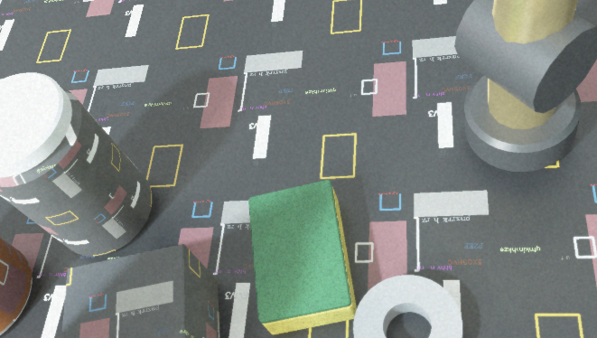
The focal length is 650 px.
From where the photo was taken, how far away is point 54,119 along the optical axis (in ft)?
1.408

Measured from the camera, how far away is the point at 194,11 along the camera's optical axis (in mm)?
661

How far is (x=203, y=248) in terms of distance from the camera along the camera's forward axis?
518 millimetres

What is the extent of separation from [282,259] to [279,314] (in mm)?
40

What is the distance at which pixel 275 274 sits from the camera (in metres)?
0.456

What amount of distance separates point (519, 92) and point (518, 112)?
46 mm

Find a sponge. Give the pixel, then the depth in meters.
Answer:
[300,258], 0.458 meters

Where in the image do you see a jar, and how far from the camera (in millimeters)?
[54,164], 435 millimeters

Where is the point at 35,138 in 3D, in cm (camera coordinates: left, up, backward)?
(16.9, 1.9, -42.4)

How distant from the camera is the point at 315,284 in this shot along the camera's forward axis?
1.461 feet

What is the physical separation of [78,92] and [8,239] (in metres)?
0.157

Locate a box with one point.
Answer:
[141, 323]

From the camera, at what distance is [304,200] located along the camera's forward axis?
48.1cm

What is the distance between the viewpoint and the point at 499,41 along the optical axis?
0.404 metres

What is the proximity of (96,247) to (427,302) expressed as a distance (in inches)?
10.25

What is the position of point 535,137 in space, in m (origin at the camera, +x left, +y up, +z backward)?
(-0.167, 0.022, -0.459)

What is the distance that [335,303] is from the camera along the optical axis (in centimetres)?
43.5
